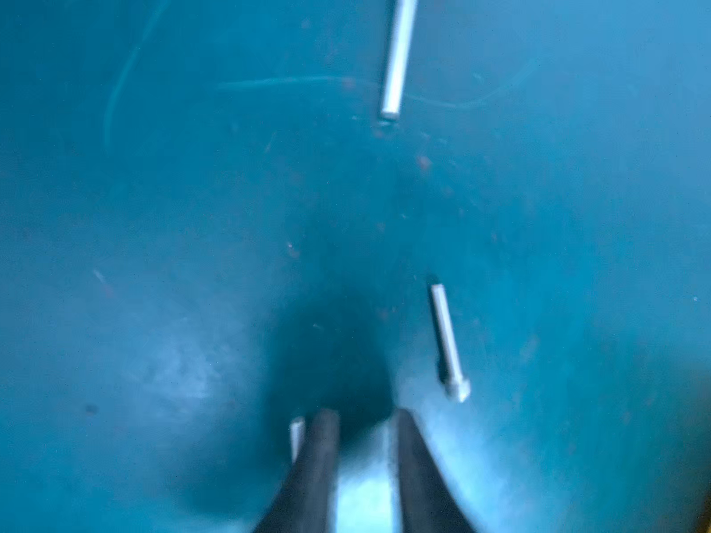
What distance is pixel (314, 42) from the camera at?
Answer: 9.1 cm.
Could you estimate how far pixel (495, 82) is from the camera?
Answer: Roughly 9.8 cm from the viewpoint.
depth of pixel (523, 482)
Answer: The camera is 10.7 cm from pixel (523, 482).
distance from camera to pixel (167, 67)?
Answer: Its depth is about 8.6 cm.
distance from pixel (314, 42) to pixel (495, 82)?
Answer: I'd say 6.1 cm.
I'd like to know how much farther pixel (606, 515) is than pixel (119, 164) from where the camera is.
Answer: Close to 2.7 cm.
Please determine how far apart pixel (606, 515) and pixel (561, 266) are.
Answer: Around 9.3 cm, point to point.
